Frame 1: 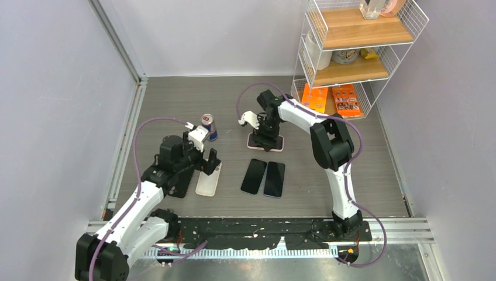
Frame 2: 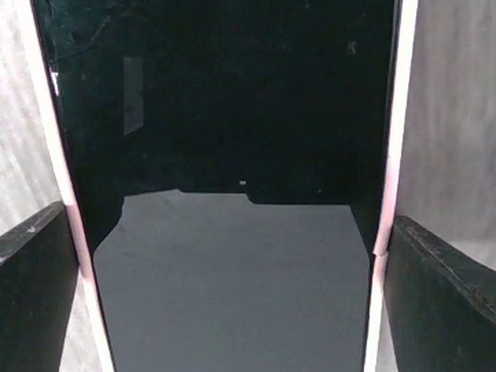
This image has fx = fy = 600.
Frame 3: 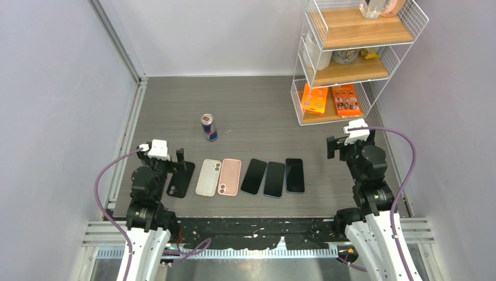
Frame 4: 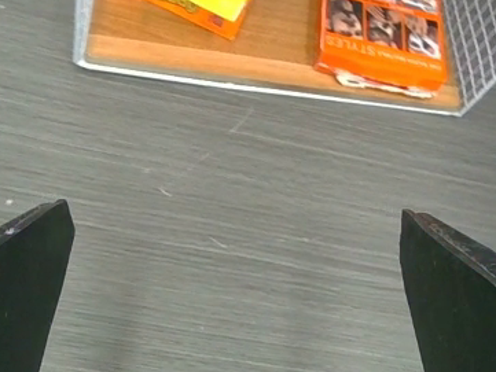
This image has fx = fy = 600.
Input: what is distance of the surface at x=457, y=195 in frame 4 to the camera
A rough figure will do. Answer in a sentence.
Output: It's about 448 millimetres away.
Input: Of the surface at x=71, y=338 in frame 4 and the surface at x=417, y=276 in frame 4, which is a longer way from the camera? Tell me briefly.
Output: Looks like the surface at x=71, y=338 in frame 4.
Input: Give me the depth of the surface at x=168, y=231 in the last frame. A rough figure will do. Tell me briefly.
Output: Maybe 381 millimetres.
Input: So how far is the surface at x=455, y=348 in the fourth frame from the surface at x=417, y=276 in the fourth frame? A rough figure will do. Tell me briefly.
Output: About 25 millimetres.
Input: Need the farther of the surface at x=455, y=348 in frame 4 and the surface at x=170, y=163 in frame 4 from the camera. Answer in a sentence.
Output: The surface at x=170, y=163 in frame 4 is more distant.
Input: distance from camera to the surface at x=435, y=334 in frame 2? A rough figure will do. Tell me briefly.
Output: About 106 millimetres from the camera.
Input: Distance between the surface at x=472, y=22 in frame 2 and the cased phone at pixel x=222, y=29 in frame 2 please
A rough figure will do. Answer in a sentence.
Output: It's about 53 millimetres.
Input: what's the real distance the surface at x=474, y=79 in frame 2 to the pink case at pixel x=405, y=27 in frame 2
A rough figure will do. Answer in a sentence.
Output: That's roughly 27 millimetres.
